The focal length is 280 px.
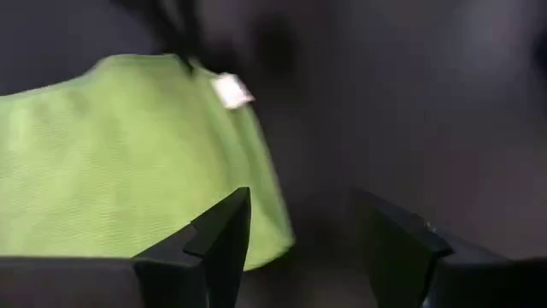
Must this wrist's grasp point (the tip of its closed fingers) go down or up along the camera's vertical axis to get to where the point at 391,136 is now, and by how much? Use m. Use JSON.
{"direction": "up", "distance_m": 0.032}

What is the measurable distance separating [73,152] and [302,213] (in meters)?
0.155

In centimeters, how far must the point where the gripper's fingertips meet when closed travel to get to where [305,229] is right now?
7.0

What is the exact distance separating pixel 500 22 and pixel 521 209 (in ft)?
0.448

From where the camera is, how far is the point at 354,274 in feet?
0.548

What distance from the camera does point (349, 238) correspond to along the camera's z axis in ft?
0.564

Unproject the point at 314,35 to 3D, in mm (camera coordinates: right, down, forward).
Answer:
(29, -90, 205)

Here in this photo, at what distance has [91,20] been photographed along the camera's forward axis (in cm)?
20.9

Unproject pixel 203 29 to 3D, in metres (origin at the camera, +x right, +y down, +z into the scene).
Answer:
(-0.054, -0.095, 0.207)

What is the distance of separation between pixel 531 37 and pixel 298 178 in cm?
19.9

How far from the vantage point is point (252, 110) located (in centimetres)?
19.1

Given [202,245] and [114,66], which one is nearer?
[202,245]

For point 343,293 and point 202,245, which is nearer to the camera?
point 202,245

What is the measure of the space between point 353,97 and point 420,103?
1.82 inches

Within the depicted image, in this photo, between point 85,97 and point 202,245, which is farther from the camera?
point 85,97

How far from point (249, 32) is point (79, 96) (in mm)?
128

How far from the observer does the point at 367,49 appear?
0.202 metres

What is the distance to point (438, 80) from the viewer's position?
0.638 ft

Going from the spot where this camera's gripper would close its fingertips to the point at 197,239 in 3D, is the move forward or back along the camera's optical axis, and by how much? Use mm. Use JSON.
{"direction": "back", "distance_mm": 45}

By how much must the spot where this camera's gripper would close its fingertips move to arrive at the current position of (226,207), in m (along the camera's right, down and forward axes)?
(-0.025, -0.004, -0.025)

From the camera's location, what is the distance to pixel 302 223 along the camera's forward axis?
0.571ft

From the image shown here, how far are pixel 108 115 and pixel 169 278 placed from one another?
17.8 cm

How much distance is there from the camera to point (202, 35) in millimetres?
206

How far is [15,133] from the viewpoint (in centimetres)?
18.3

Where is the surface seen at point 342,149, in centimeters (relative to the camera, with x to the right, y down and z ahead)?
(4.4, -0.5, 18.5)
